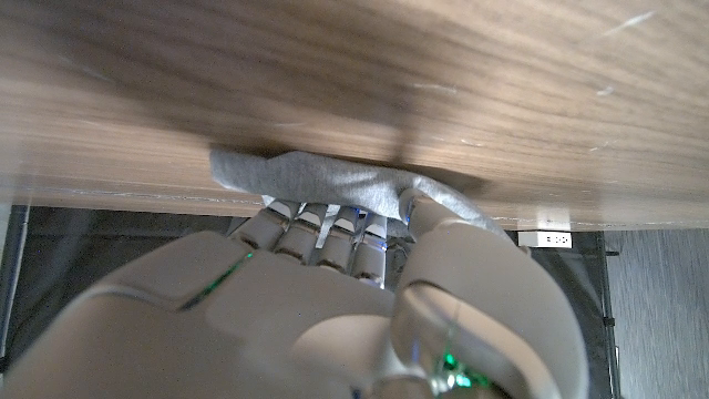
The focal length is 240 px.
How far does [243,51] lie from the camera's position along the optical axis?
0.224 ft

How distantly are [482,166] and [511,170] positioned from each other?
0.91 inches

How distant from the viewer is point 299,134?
0.116 meters

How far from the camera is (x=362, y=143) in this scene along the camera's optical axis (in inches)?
4.89

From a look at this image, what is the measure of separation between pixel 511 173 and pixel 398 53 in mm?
141

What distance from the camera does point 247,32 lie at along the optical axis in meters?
0.063

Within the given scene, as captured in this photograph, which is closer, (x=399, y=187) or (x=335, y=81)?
(x=335, y=81)

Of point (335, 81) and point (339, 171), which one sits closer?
point (335, 81)

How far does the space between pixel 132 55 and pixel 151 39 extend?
0.011 meters

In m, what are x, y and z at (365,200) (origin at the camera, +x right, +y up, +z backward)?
(0.008, 0.003, -0.138)

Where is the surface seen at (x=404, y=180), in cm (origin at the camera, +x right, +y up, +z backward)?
(3.0, 1.3, -13.5)

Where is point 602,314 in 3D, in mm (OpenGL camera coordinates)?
(848, -338, -826)

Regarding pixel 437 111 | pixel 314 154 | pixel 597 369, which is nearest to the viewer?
pixel 437 111

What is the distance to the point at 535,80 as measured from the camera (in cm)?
7.8

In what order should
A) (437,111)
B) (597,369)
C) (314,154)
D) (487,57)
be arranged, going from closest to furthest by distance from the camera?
(487,57)
(437,111)
(314,154)
(597,369)

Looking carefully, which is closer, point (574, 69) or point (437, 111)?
point (574, 69)

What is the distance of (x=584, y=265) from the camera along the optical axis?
0.850 meters

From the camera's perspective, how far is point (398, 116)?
0.328 feet

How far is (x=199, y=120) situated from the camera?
104 millimetres

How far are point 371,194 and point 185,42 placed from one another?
0.096 metres

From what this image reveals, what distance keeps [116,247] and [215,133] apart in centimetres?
58.4

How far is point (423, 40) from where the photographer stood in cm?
6.3

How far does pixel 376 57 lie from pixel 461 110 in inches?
1.74
